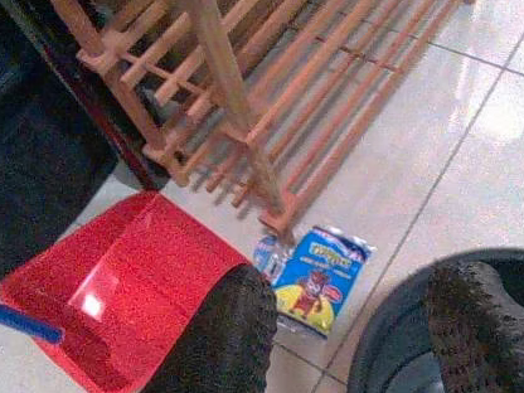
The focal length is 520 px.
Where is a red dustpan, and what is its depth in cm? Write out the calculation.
Position in the image: (119, 291)
Edge pixels: (51, 358), (180, 208)
Size in the image = sqrt((180 - 51)**2 + (358 - 208)**2) = 198 px
Actual size ~ 28.0 cm
Distance from the camera = focal length * actual size / size in the image = 520 * 28.0 / 198 = 73.5 cm
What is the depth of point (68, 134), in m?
0.72
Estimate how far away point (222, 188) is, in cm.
80.2
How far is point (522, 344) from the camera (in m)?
0.07
